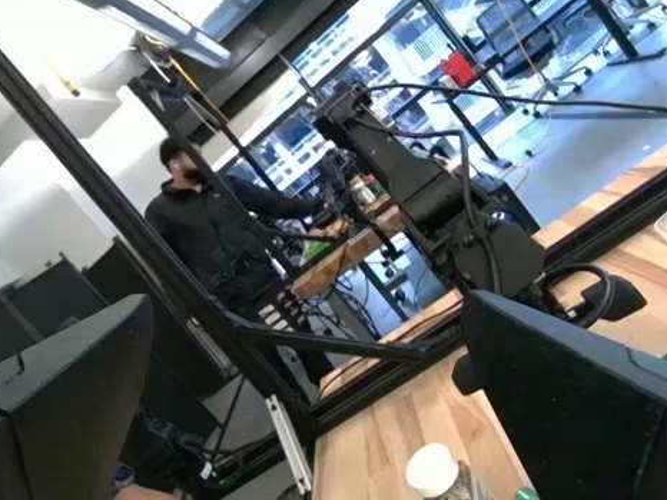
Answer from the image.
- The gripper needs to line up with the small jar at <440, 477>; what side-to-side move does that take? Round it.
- 13 centimetres to the right
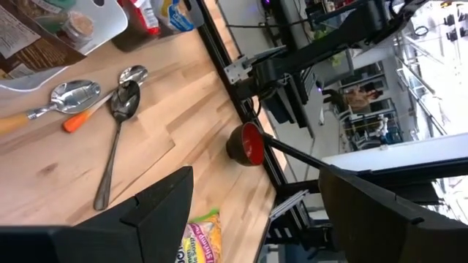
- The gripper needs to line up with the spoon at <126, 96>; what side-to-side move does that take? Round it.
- 19 centimetres to the left
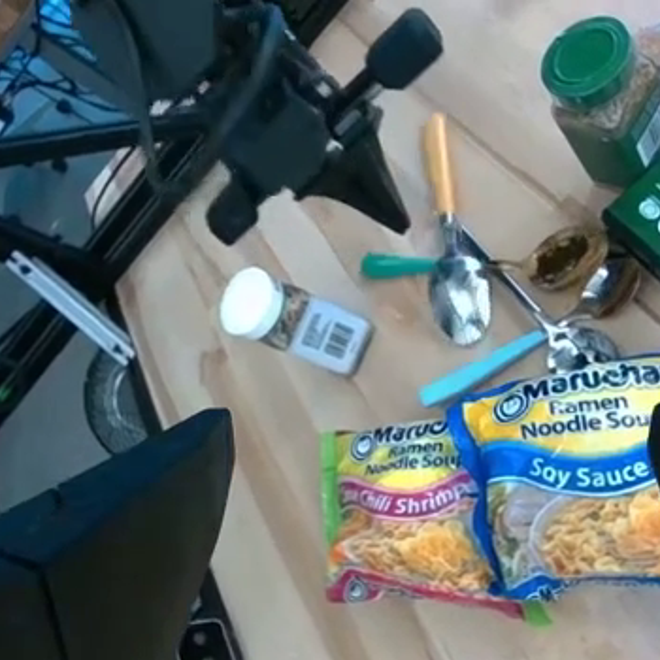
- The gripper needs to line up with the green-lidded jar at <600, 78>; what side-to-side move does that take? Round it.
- 8 centimetres to the right
